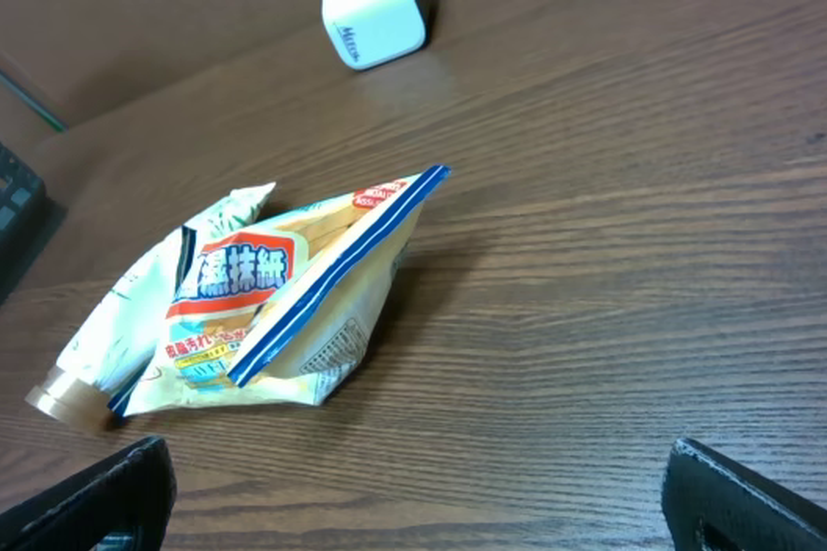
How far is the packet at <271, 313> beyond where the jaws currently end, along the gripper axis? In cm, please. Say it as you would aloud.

Twelve centimetres

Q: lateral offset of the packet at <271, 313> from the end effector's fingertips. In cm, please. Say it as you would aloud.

Six centimetres to the left

